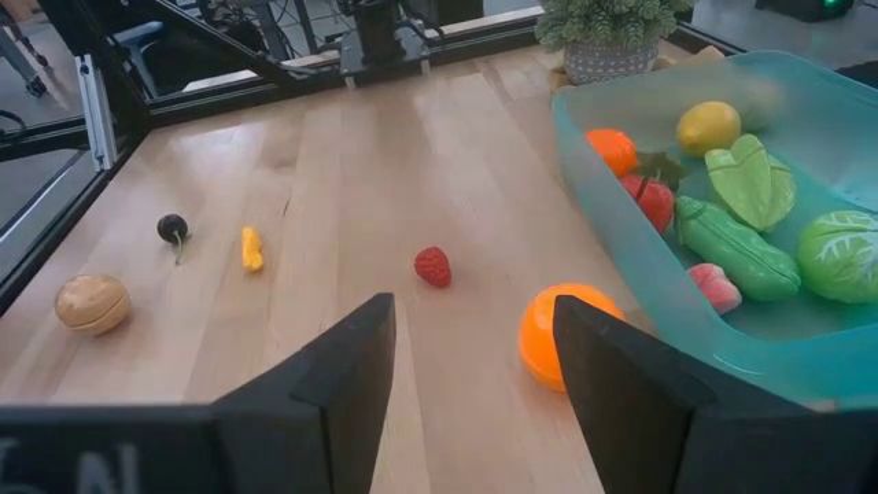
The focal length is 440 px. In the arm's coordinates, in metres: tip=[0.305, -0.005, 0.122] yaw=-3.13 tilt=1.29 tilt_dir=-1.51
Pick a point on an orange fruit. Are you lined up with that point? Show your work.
Orange fruit: at (541, 338)
Where the gripper would land if lowered straight down: below the image
Offset right in the image ~ 0.025 m
Offset up in the image ~ 0.075 m
Image right, in the arm's axes = (cos(yaw), sin(yaw)) = (cos(-3.13), sin(-3.13)) = (-1.000, -0.012)
Image up, in the arm's axes = (-sin(yaw), cos(yaw)) = (0.012, -1.000)
Move = offset right * image right + offset up * image up = 0.025 * (-1.000, -0.012) + 0.075 * (0.012, -1.000) = (-0.024, -0.075) m
Target = tip + move = (0.305, -0.005) + (-0.024, -0.075) = (0.281, -0.080) m
Length of the move = sqrt((-0.024)**2 + (-0.075)**2) = 0.079 m
Lined up (within 0.02 m)? 0.079 >= 0.02, so no
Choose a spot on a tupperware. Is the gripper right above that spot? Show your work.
Tupperware: at (823, 360)
Where the gripper would land if lowered straight down: below the image
Offset right in the image ~ 0.131 m
Offset up in the image ~ 0.036 m
Image right, in the arm's axes = (cos(yaw), sin(yaw)) = (cos(-3.13), sin(-3.13)) = (-1.000, -0.012)
Image up, in the arm's axes = (-sin(yaw), cos(yaw)) = (0.012, -1.000)
Move = offset right * image right + offset up * image up = 0.131 * (-1.000, -0.012) + 0.036 * (0.012, -1.000) = (-0.131, -0.038) m
Target = tip + move = (0.305, -0.005) + (-0.131, -0.038) = (0.174, -0.043) m
Length of the move = sqrt((-0.131)**2 + (-0.038)**2) = 0.136 m
Lined up (within 0.02 m)? 0.136 >= 0.02, so no
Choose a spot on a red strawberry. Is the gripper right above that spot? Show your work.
Red strawberry: at (432, 265)
Where the gripper would land if lowered straight down: below the image
Offset right in the image ~ -0.034 m
Offset up in the image ~ 0.156 m
Image right, in the arm's axes = (cos(yaw), sin(yaw)) = (cos(-3.13), sin(-3.13)) = (-1.000, -0.012)
Image up, in the arm's axes = (-sin(yaw), cos(yaw)) = (0.012, -1.000)
Move = offset right * image right + offset up * image up = -0.034 * (-1.000, -0.012) + 0.156 * (0.012, -1.000) = (0.036, -0.156) m
Target = tip + move = (0.305, -0.005) + (0.036, -0.156) = (0.341, -0.161) m
Length of the move = sqrt(0.036**2 + (-0.156)**2) = 0.160 m
Lined up (within 0.02 m)? 0.160 >= 0.02, so no
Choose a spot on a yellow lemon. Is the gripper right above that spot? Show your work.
Yellow lemon: at (709, 126)
Where the gripper would land if lowered straight down: below the image
Offset right in the image ~ 0.187 m
Offset up in the image ~ 0.250 m
Image right, in the arm's axes = (cos(yaw), sin(yaw)) = (cos(-3.13), sin(-3.13)) = (-1.000, -0.012)
Image up, in the arm's axes = (-sin(yaw), cos(yaw)) = (0.012, -1.000)
Move = offset right * image right + offset up * image up = 0.187 * (-1.000, -0.012) + 0.250 * (0.012, -1.000) = (-0.184, -0.252) m
Target = tip + move = (0.305, -0.005) + (-0.184, -0.252) = (0.121, -0.257) m
Length of the move = sqrt((-0.184)**2 + (-0.252)**2) = 0.312 m
Lined up (within 0.02 m)? 0.312 >= 0.02, so no
